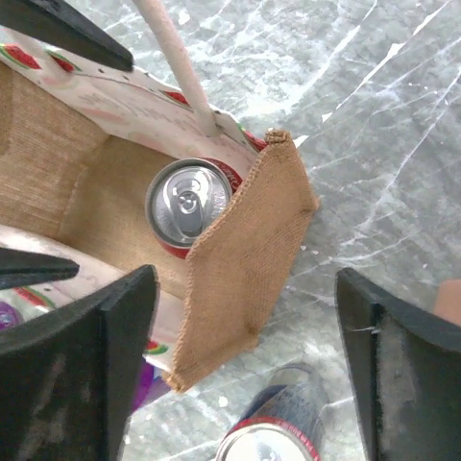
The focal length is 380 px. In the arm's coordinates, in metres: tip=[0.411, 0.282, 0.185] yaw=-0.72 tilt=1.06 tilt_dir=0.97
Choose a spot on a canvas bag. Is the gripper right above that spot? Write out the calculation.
Canvas bag: at (35, 167)
Spot straight below the gripper: (299, 281)
Gap right in the picture ≈ -0.184 m
Gap up in the picture ≈ 0.081 m
Picture right, in the arm's axes = (cos(yaw), sin(yaw)) = (cos(-0.72), sin(-0.72)) = (0.752, -0.659)
Picture up, in the arm's axes = (-sin(yaw), cos(yaw)) = (0.659, 0.752)
Move = gap right · picture right + gap up · picture up = -0.184 · (0.752, -0.659) + 0.081 · (0.659, 0.752) = (-0.085, 0.182) m
Target = tip + move = (0.411, 0.282) + (-0.085, 0.182) = (0.326, 0.464) m
Distance to move = √((-0.085)² + 0.182²) = 0.201 m
Lined up (within 0.02 m)? 0.201 ≥ 0.02, so no
